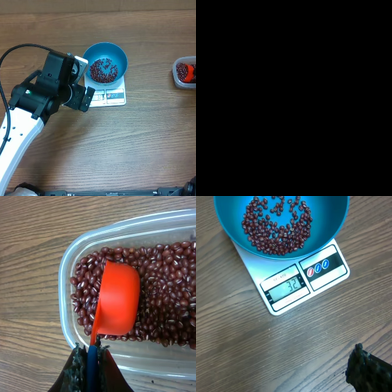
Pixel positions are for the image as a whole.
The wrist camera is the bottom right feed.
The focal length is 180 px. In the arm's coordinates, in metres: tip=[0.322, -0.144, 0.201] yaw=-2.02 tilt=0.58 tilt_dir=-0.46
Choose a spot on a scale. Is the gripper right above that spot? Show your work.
Scale: pixel (302, 282)
Going straight down, the gripper lands at: (265, 329)
Gap right in the image ≈ 0.059 m
Gap up in the image ≈ 0.077 m
Image right, in the arm's axes = (cos(yaw), sin(yaw)) = (cos(-2.02), sin(-2.02)) = (-0.434, -0.901)
Image up, in the arm's axes = (-sin(yaw), cos(yaw)) = (0.901, -0.434)
Move = gap right · image right + gap up · image up = 0.059 · (-0.434, -0.901) + 0.077 · (0.901, -0.434) = (0.044, -0.087) m
Goal = tip + move = (0.322, -0.144) + (0.044, -0.087) = (0.366, -0.231) m
Length of the move = √(0.044² + (-0.087)²) = 0.097 m
Lined up (within 0.02 m)? 0.097 ≥ 0.02, so no
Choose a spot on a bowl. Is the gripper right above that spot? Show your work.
Bowl: pixel (226, 217)
Going straight down, the gripper lands at: (265, 329)
Gap right in the image ≈ -0.056 m
Gap up in the image ≈ 0.153 m
Image right, in the arm's axes = (cos(yaw), sin(yaw)) = (cos(-2.02), sin(-2.02)) = (-0.434, -0.901)
Image up, in the arm's axes = (-sin(yaw), cos(yaw)) = (0.901, -0.434)
Move = gap right · image right + gap up · image up = -0.056 · (-0.434, -0.901) + 0.153 · (0.901, -0.434) = (0.162, -0.016) m
Goal = tip + move = (0.322, -0.144) + (0.162, -0.016) = (0.484, -0.160) m
Length of the move = √(0.162² + (-0.016)²) = 0.163 m
Lined up (within 0.02 m)? 0.163 ≥ 0.02, so no
